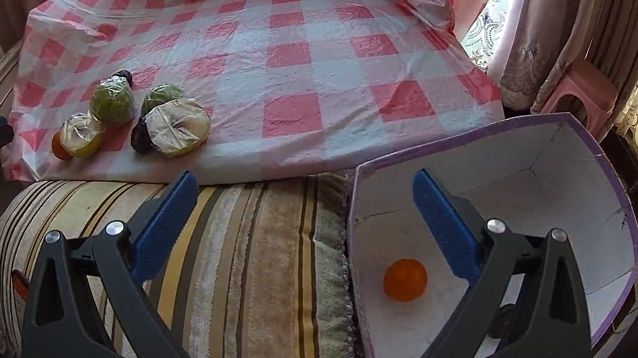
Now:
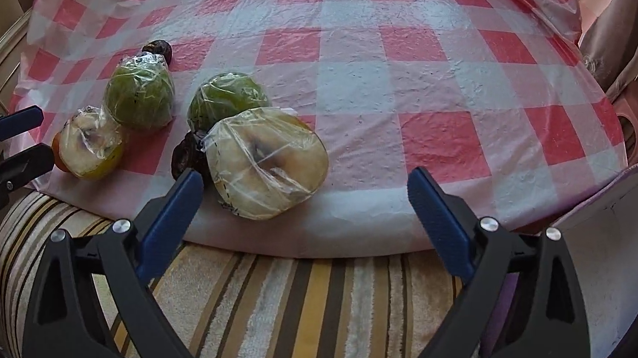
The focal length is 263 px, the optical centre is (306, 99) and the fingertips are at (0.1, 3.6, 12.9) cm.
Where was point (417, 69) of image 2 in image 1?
[285, 71]
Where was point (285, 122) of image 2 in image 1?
[188, 105]
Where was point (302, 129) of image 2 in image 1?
[197, 108]
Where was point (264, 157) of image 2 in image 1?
[176, 122]
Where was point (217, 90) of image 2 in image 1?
[156, 93]
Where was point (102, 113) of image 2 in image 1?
[88, 115]
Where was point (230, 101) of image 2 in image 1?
[162, 99]
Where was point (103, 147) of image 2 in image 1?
[89, 134]
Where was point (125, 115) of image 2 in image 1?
[103, 113]
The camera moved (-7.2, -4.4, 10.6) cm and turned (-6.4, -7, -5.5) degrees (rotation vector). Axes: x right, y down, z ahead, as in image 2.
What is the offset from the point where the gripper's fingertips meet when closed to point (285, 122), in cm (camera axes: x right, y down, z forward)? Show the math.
Same point in image 1: (188, 105)
Lens distortion: too large to triangulate
Estimated depth: about 14.4 cm
Right of the camera = (x - centre x) * depth / focal length = (285 - 306) * 14.4 / 263 = -1.1 cm
Down from the camera = (y - centre y) * depth / focal length = (122 - 99) * 14.4 / 263 = 1.3 cm
From the fingertips = (right, down, depth) - fingertips = (-1.1, 1.3, 14.4) - (0.1, 3.6, 12.9) = (-1.2, -2.3, 1.5) cm
Between the fingers? no
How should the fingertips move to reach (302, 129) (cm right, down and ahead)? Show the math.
Same point in image 1: (197, 108)
Lens distortion: too large to triangulate
Estimated depth: about 14.4 cm
Right of the camera = (x - centre x) * depth / focal length = (302 - 306) * 14.4 / 263 = -0.2 cm
Down from the camera = (y - centre y) * depth / focal length = (129 - 99) * 14.4 / 263 = 1.6 cm
From the fingertips = (right, down, depth) - fingertips = (-0.2, 1.6, 14.4) - (0.1, 3.6, 12.9) = (-0.3, -2.0, 1.5) cm
Between the fingers? no
